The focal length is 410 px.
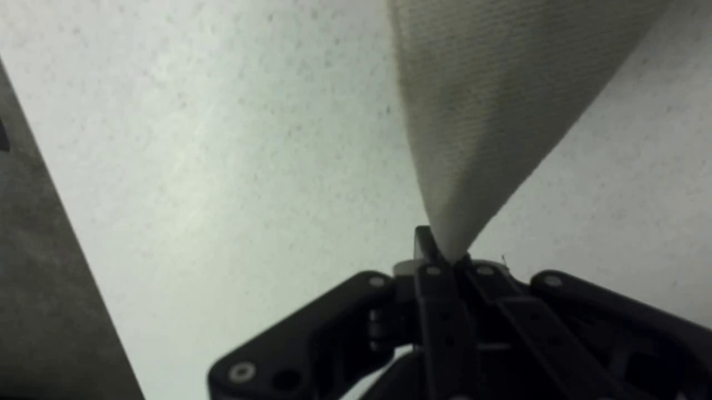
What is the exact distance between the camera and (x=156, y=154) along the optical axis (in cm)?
20.8

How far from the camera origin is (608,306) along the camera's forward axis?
0.353ft

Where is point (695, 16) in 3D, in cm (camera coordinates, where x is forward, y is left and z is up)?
(15.7, -12.9, 7.1)

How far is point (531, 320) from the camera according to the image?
96 mm

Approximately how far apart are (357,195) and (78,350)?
239.3 cm

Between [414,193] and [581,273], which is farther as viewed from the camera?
[581,273]

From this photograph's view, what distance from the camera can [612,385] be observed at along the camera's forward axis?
0.242 ft

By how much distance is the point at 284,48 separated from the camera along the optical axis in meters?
0.166

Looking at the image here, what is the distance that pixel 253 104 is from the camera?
0.610 ft

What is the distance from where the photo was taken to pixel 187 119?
0.192m

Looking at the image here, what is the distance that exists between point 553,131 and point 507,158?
0.057 feet

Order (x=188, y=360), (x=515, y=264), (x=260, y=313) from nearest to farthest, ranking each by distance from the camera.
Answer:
1. (x=515, y=264)
2. (x=260, y=313)
3. (x=188, y=360)

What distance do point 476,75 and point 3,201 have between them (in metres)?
1.655

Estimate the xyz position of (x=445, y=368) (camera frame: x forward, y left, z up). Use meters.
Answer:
(0.079, -0.017, -0.032)

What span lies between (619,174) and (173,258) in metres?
0.280

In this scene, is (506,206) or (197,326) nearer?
(506,206)

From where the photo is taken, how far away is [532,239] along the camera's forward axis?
0.266 m

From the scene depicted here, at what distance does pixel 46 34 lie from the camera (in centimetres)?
16.0

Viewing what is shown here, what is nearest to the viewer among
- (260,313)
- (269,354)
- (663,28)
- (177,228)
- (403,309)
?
(269,354)

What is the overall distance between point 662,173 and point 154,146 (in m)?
0.267

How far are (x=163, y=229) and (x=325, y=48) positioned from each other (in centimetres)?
16.2

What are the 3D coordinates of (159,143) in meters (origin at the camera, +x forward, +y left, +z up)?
(0.203, 0.099, 0.029)

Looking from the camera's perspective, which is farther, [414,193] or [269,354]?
[414,193]
